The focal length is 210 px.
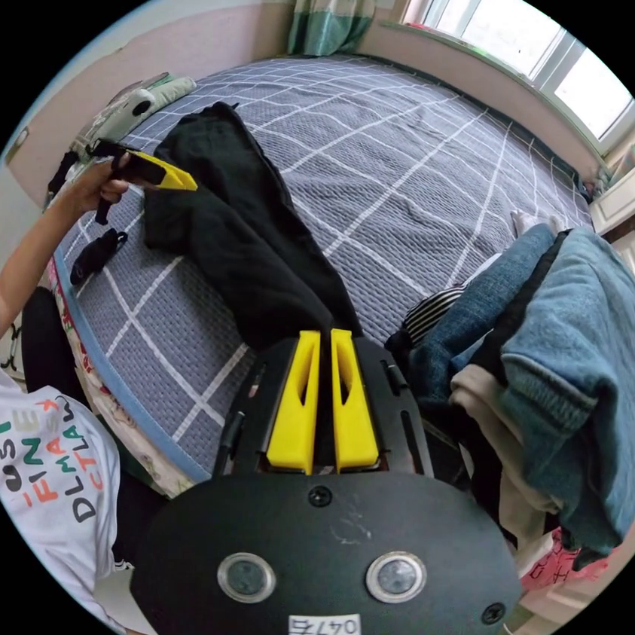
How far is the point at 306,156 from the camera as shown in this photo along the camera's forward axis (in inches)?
13.97

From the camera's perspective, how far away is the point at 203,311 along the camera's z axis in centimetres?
26.4

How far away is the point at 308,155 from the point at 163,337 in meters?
0.41

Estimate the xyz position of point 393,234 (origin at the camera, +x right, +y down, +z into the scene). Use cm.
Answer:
(11.7, -13.2, 30.7)

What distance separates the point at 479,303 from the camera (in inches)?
5.32

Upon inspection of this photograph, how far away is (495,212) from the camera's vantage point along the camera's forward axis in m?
0.34

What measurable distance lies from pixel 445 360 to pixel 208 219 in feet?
1.05

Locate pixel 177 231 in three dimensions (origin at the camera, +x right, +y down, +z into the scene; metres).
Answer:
(-0.210, -0.130, 0.267)

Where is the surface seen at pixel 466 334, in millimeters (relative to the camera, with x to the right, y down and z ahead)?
(109, 11, 130)

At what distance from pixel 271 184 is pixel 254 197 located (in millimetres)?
33

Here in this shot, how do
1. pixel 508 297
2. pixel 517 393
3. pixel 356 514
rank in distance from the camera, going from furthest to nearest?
1. pixel 508 297
2. pixel 517 393
3. pixel 356 514

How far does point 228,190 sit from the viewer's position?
0.29m

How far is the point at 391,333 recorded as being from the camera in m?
0.27

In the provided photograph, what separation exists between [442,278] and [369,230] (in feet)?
0.45

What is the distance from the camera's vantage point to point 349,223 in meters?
0.31

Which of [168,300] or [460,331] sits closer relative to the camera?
[460,331]

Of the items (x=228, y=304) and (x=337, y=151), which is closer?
(x=228, y=304)

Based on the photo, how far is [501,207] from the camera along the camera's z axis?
349 millimetres

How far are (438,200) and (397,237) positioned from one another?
15.6 cm

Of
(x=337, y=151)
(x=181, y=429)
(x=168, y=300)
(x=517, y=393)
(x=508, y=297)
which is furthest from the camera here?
(x=337, y=151)

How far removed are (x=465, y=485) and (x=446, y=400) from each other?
0.23 metres

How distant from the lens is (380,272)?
291 millimetres

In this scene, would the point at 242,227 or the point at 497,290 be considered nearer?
the point at 497,290
